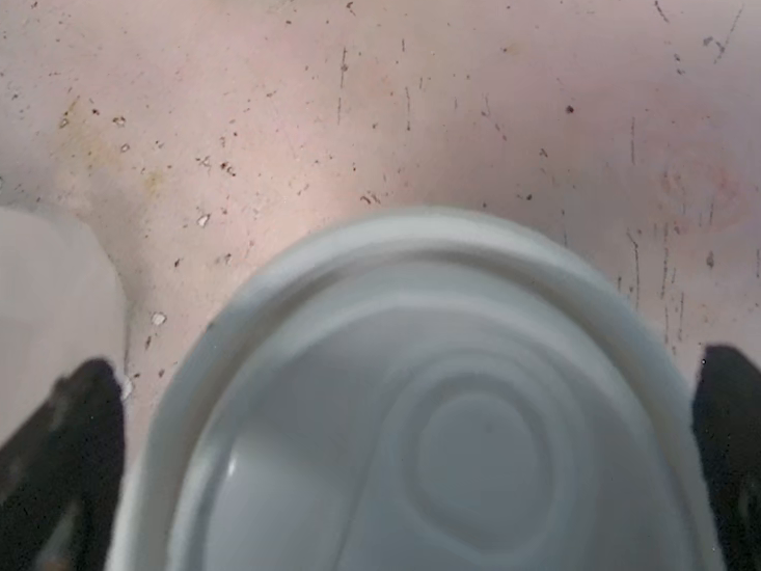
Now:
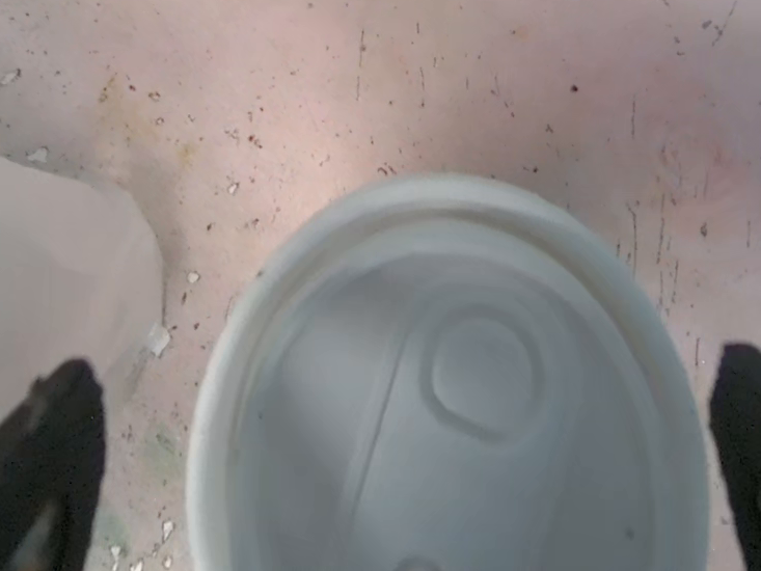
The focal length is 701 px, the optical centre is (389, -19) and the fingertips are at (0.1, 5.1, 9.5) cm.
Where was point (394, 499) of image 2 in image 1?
out of view
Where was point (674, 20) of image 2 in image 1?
[673, 36]
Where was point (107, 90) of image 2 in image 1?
[68, 115]
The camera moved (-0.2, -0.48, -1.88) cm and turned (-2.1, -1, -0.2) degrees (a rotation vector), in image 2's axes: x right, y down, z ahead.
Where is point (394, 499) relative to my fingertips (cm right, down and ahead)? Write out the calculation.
Same point in image 1: out of view, so can't triangulate
Estimated depth ~ 11.5 cm
Right of the camera ~ 0.1 cm
Down from the camera ~ 7.9 cm
Offset = (right, down, depth) - fingertips = (0.1, 7.9, 11.5) - (0.1, 5.1, 9.5) = (0.0, 2.8, 2.0) cm
Between the fingers? no
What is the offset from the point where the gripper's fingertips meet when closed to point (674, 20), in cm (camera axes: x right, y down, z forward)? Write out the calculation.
Same point in image 1: (673, 36)
Lens distortion: small
With the camera's turn undone = (673, 36) rotated by (2.1, 1, 0.2) degrees = (687, 12)
Disparity in x = 687 - 674 = 13 px
Pixels from centre = 687 - 389 = 298 px
Depth = (focal length * move right - pixels from centre * move ahead) / disparity = (701 * (-0.2) - 298 * (-1.88)) / 13 = (-140.2 - (-560.24)) / 13 = 420.04 / 13 = 32.3 cm
Right of the camera ~ 13.1 cm
Down from the camera ~ 1.6 cm
Offset = (right, down, depth) - fingertips = (13.1, 1.6, 32.3) - (0.1, 5.1, 9.5) = (13.0, -3.5, 22.8) cm
Between the fingers? no
